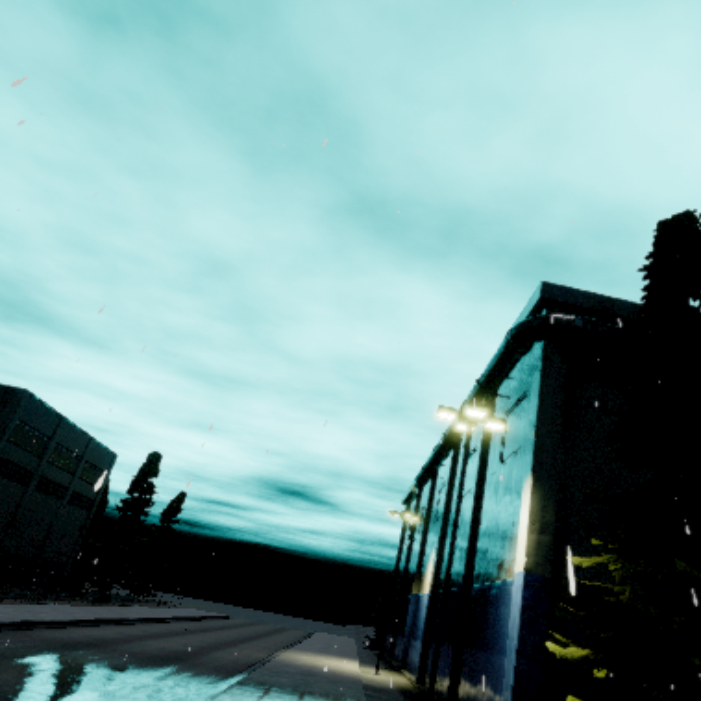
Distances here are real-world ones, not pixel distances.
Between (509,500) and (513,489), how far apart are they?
57 cm

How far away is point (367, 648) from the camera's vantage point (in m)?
70.2

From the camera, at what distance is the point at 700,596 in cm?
723

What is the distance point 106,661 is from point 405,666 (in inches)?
1013

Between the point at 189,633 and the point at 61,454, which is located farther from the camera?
the point at 61,454

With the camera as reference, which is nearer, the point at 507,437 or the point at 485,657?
the point at 485,657

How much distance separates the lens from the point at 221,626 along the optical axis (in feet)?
207

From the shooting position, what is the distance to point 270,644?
50336 mm

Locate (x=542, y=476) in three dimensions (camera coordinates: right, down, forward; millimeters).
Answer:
(6906, 4459, 20245)

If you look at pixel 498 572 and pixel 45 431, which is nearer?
pixel 498 572

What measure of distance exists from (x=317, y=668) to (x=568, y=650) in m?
22.8

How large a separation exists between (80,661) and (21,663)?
9.81 feet

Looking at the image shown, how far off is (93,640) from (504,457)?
72.3ft

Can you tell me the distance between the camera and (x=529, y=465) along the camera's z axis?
2069 centimetres

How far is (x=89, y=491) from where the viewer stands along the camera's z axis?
7476cm

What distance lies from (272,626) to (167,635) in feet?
147

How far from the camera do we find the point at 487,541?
1066 inches

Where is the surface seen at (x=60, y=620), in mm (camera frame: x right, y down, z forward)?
(-15255, 14687, 36331)

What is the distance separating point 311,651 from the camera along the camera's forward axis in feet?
151

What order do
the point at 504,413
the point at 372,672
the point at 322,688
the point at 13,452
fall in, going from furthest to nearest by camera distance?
the point at 13,452 → the point at 372,672 → the point at 504,413 → the point at 322,688

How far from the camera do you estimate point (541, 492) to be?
65.7 ft

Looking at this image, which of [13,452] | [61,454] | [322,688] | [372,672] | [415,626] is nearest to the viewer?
[322,688]

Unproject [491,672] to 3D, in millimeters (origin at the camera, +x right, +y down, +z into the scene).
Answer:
(5437, 11958, 22153)
